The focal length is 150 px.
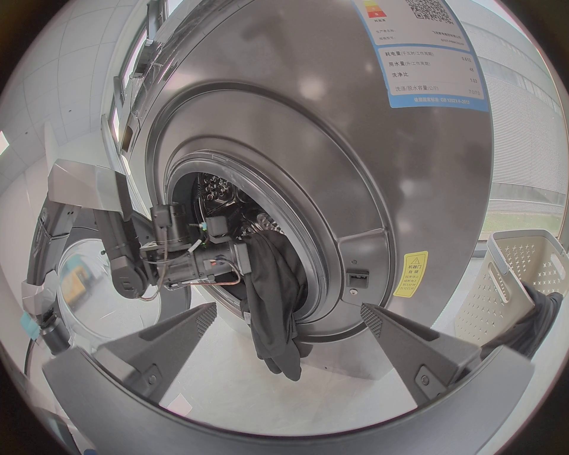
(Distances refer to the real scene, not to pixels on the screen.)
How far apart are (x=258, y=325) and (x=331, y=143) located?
0.25 metres

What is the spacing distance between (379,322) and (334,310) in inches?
5.03

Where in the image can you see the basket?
[522, 260]

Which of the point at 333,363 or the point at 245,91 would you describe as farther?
the point at 333,363

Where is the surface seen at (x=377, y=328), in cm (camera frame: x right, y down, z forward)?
(5.5, 6.0, 7.2)

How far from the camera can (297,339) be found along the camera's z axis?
0.28 meters

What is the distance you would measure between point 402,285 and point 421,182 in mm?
91

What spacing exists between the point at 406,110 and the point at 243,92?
110 mm

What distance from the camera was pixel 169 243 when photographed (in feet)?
0.60

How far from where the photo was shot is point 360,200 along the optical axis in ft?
0.33

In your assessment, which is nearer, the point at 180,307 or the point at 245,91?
the point at 245,91

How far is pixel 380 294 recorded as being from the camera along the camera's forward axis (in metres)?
0.13

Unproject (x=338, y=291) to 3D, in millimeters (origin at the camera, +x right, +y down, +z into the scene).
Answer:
(62, 73, 163)

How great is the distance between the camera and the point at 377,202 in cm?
9.4

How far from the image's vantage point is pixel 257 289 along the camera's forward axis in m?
0.22

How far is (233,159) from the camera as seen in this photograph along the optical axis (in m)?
0.13

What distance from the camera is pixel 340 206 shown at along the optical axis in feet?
0.37
